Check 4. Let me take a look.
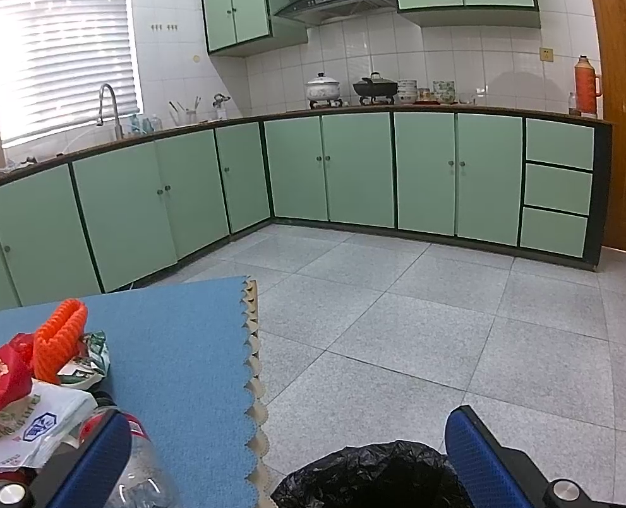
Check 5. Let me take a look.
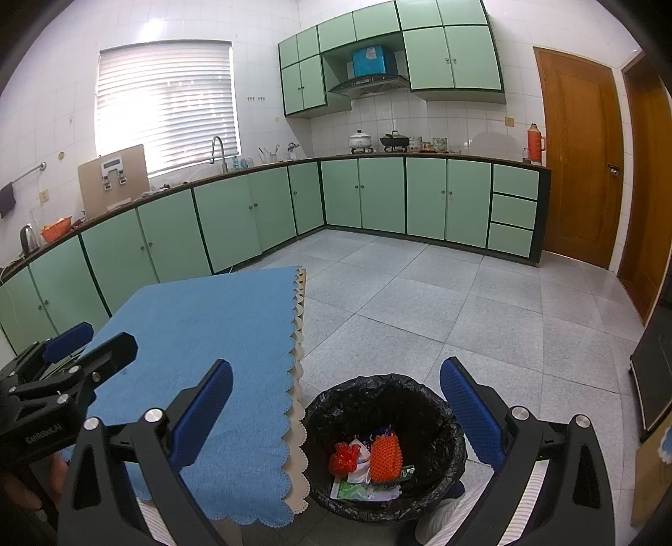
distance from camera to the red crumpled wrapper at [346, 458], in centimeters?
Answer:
Roughly 52 centimetres
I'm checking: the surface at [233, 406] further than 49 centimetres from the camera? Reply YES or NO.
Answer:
NO
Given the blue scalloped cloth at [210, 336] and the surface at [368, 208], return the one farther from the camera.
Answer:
The surface at [368, 208]
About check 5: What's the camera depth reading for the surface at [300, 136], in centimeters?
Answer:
Roughly 282 centimetres
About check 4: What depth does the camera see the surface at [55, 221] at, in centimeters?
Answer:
Roughly 149 centimetres
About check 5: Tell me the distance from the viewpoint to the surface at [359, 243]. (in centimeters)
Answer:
Roughly 228 centimetres
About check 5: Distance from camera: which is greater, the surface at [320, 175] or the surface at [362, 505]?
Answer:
The surface at [320, 175]
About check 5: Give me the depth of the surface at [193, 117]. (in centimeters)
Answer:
Roughly 175 centimetres
